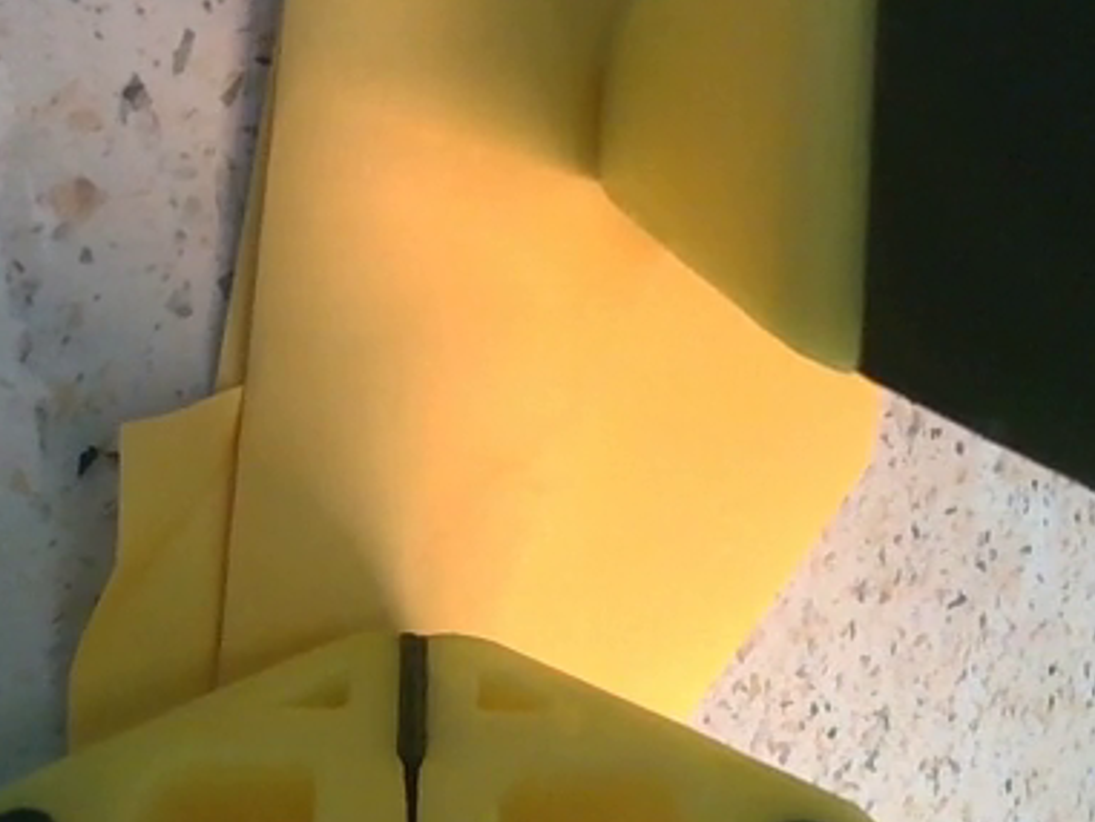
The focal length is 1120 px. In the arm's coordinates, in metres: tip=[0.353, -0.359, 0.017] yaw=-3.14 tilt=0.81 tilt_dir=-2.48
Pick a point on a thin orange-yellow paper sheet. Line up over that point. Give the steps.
Thin orange-yellow paper sheet: pixel (518, 435)
Where the gripper would land: (373, 675)
Gap right in the image ≈ 0.014 m
Gap up in the image ≈ 0.020 m
Image right, in the arm's axes = (cos(yaw), sin(yaw)) = (cos(-3.14), sin(-3.14)) = (-1.000, -0.002)
Image up, in the arm's axes = (-sin(yaw), cos(yaw)) = (0.002, -1.000)
Move = gap right × image right + gap up × image up = 0.014 × (-1.000, -0.002) + 0.020 × (0.002, -1.000) = (-0.014, -0.020) m
Target = tip + move = (0.353, -0.359) + (-0.014, -0.020) = (0.339, -0.379) m
Distance to move = √((-0.014)² + (-0.020)²) = 0.024 m
Lined up before the move (within 0.02 m)? 0.024 ≥ 0.02, so no
